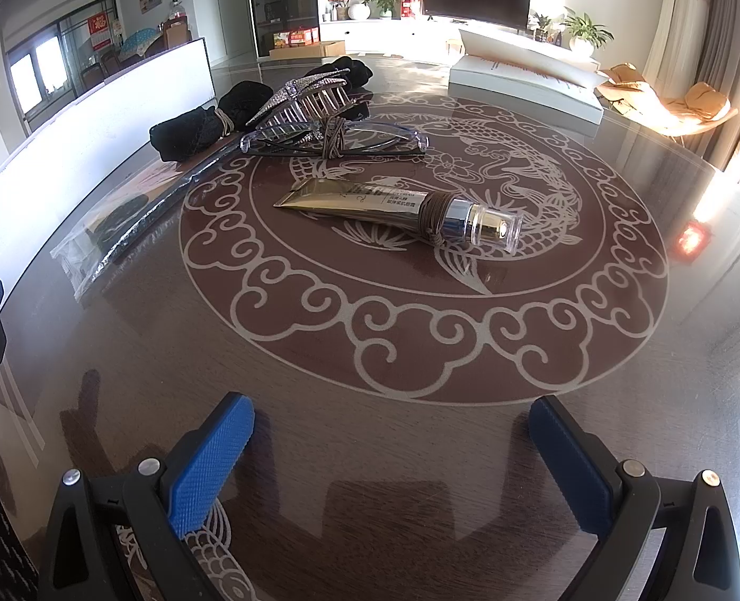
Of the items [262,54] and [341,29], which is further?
[262,54]

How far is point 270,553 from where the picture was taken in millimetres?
81

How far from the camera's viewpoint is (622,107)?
1.20 metres

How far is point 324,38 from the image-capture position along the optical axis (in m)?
2.34

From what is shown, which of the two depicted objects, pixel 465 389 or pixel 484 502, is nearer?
pixel 484 502

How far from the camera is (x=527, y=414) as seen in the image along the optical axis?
0.11 meters

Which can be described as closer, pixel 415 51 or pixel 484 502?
pixel 484 502

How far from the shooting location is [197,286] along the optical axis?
0.494 feet

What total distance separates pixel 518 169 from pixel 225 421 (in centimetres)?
23.4

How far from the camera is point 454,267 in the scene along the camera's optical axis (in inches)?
5.90

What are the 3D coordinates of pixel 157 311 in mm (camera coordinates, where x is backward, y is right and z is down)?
(-143, -111, 5)

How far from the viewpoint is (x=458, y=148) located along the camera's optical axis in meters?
0.22

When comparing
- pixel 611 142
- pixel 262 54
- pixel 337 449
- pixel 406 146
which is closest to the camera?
pixel 337 449

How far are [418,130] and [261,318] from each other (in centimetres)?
20.3

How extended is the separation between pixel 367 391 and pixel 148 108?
0.41 m

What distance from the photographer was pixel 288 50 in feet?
7.47

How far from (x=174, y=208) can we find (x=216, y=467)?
0.19 metres

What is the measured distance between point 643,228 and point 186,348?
29.1 cm

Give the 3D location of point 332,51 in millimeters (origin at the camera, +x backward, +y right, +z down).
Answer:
(-2238, -365, -2186)

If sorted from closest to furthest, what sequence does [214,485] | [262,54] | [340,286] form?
[214,485] < [340,286] < [262,54]

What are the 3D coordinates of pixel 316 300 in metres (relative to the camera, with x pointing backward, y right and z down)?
(-0.142, -0.023, 0.000)

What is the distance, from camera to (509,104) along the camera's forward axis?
300 mm
